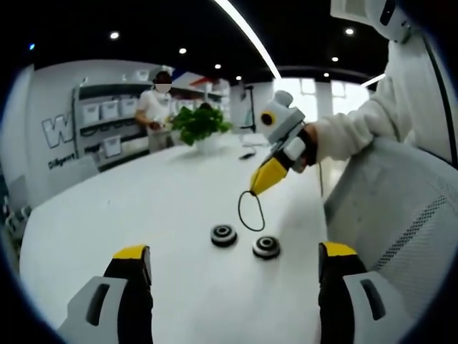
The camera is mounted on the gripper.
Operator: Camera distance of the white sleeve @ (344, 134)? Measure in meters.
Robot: About 0.230 meters
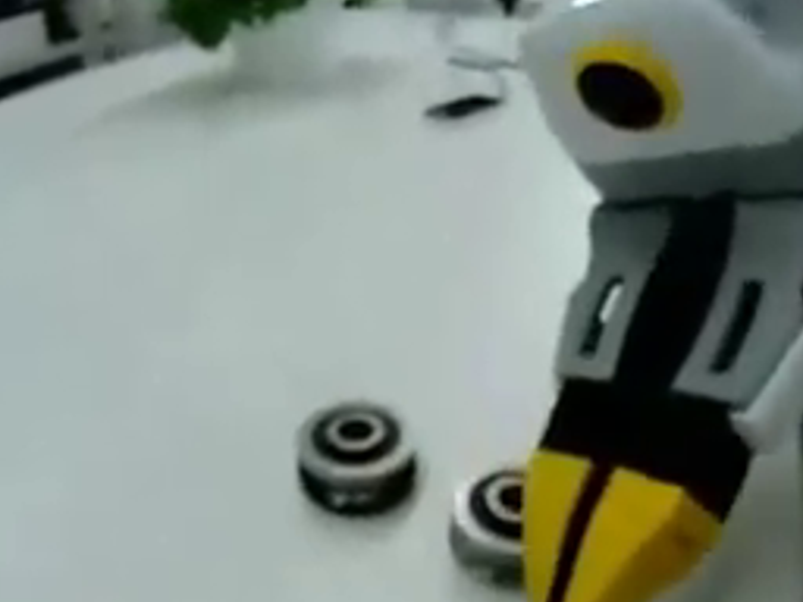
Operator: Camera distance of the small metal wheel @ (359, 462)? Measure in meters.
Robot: About 0.225 meters
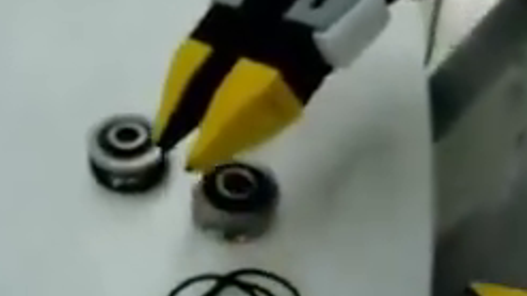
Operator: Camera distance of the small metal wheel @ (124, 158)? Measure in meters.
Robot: About 0.222 meters
